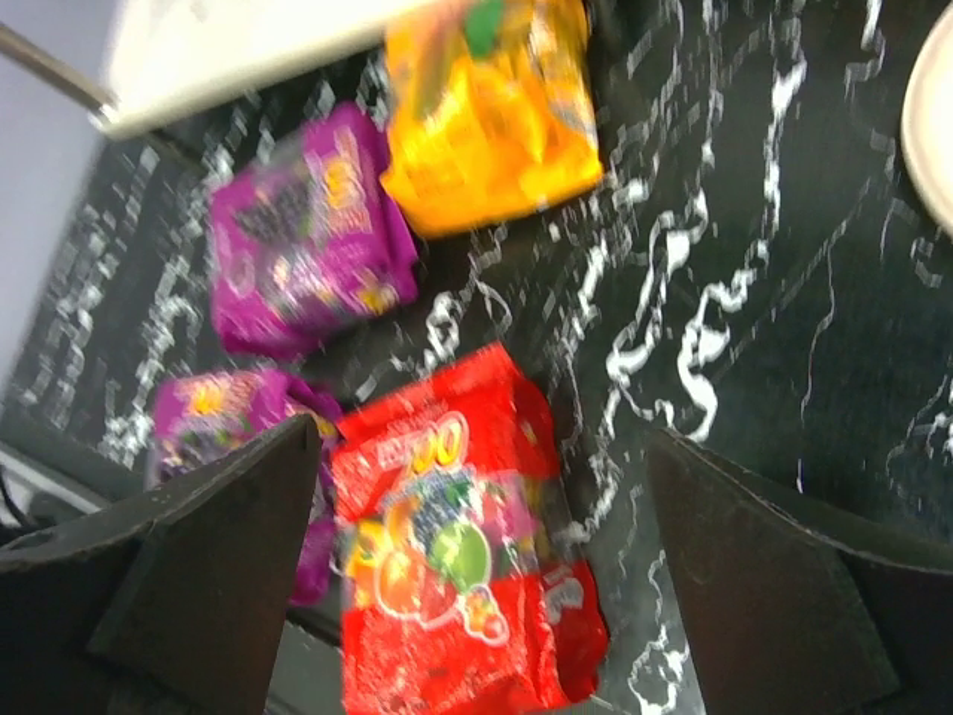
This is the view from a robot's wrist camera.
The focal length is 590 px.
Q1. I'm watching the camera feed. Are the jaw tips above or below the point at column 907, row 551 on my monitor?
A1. above

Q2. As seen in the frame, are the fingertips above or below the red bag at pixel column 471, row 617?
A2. above

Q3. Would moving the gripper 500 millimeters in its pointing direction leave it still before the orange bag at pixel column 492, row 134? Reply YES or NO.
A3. NO

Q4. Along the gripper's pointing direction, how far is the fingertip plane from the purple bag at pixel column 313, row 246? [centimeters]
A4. 21.6 centimeters

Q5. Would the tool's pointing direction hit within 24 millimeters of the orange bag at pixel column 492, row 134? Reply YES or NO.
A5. NO

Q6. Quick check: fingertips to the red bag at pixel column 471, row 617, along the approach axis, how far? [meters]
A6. 0.007 meters

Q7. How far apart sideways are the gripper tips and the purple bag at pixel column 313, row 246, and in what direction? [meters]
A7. 0.105 meters to the left

